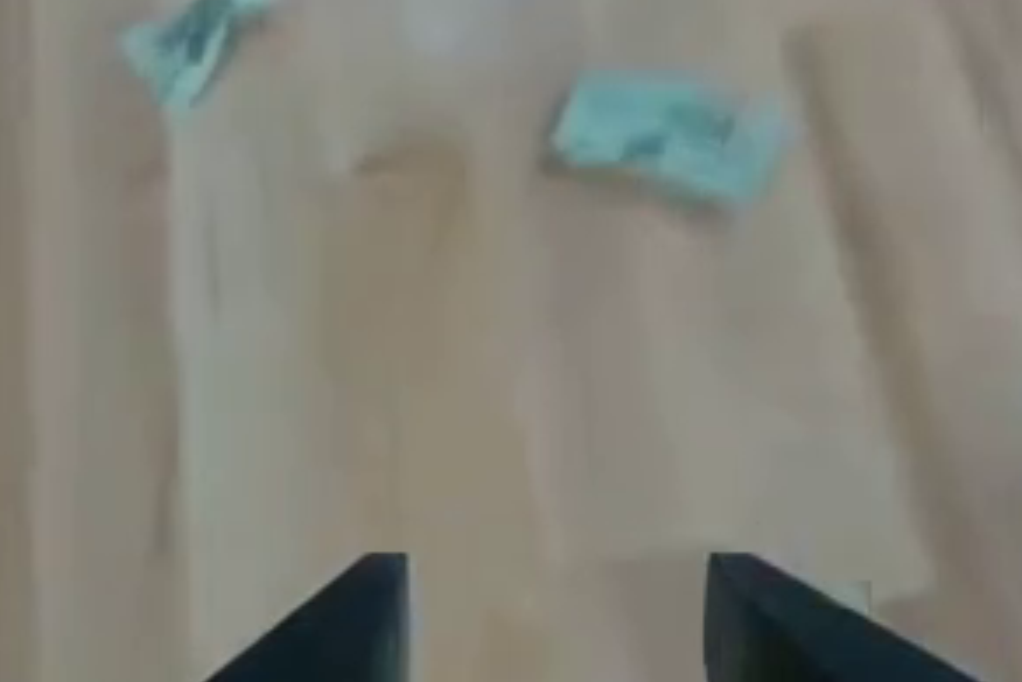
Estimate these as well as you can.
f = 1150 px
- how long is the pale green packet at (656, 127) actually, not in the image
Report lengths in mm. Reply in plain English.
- It measures roughly 60mm.
